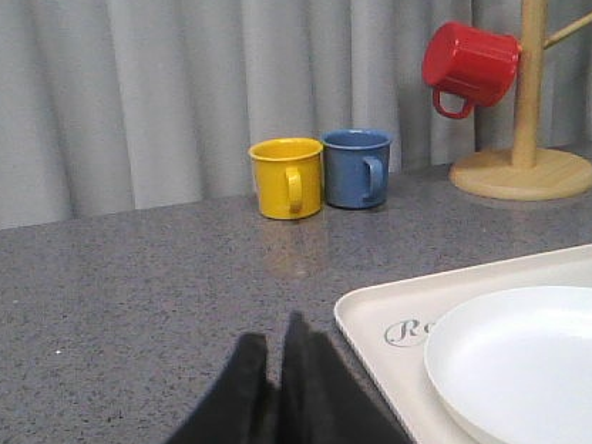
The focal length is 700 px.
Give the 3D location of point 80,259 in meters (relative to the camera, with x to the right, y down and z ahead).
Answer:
(-0.206, 0.036, 0.666)

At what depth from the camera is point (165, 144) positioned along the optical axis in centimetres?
77.3

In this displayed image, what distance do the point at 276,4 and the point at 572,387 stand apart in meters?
0.504

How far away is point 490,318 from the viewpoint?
0.484 m

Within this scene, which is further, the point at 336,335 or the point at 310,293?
the point at 310,293

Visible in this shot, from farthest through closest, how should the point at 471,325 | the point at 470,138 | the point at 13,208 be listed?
the point at 470,138
the point at 13,208
the point at 471,325

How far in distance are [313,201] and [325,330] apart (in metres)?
0.238

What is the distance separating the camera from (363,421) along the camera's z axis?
88 mm

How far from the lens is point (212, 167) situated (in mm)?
806

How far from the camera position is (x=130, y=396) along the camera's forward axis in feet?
1.481

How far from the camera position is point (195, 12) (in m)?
0.743

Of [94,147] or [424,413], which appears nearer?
[424,413]

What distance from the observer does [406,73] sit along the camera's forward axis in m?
0.821

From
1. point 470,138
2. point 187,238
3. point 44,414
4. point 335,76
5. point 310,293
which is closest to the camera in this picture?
point 44,414

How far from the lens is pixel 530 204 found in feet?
2.350

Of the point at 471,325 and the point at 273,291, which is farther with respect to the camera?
the point at 273,291

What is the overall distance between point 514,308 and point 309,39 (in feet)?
1.378

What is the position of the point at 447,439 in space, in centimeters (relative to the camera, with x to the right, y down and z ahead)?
(8.4, 12.0, 38.9)

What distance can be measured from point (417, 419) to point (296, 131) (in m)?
0.459

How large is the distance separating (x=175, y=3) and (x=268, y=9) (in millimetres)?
97

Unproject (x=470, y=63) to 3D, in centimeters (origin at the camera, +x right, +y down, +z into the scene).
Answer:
(17.1, -15.6, 68.9)

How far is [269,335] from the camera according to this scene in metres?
0.511

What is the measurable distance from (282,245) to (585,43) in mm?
485
